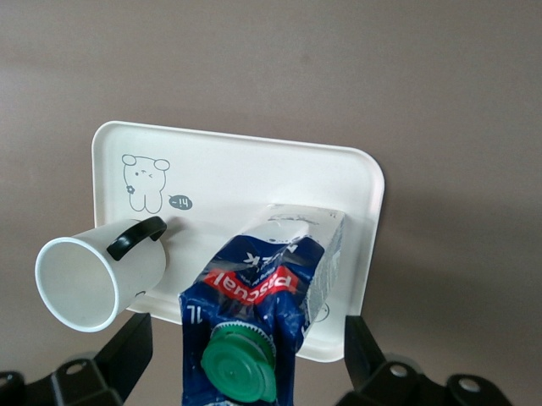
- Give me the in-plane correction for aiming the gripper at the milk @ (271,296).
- Right by 0.4 in, up by 0.8 in.
